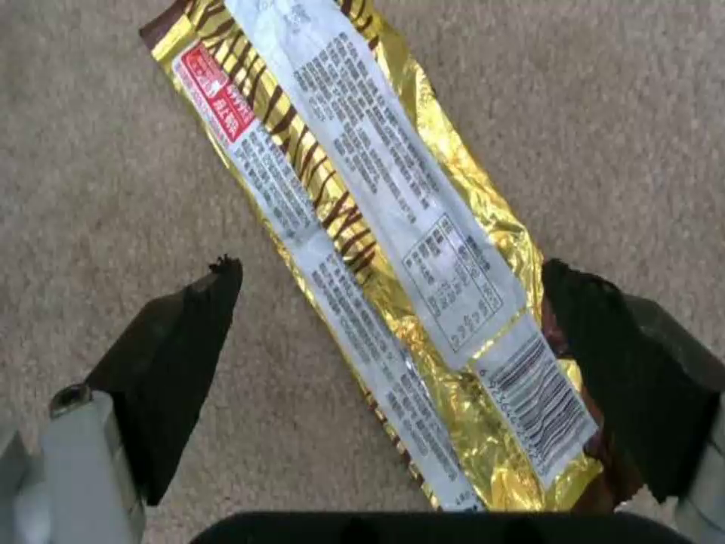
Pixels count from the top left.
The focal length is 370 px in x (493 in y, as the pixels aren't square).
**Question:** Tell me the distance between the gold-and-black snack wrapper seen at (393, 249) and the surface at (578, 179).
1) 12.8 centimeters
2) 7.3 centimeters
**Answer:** 2) 7.3 centimeters

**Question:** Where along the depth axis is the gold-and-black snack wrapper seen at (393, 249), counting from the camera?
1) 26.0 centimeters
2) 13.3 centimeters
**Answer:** 2) 13.3 centimeters

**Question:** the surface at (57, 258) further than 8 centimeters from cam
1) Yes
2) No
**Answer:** 1) Yes

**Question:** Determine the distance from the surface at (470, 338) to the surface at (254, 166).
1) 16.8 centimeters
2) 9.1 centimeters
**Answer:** 2) 9.1 centimeters

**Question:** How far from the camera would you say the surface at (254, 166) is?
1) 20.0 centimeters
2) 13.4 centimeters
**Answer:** 2) 13.4 centimeters

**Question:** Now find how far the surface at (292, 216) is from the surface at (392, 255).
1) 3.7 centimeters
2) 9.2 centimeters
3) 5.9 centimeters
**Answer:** 1) 3.7 centimeters

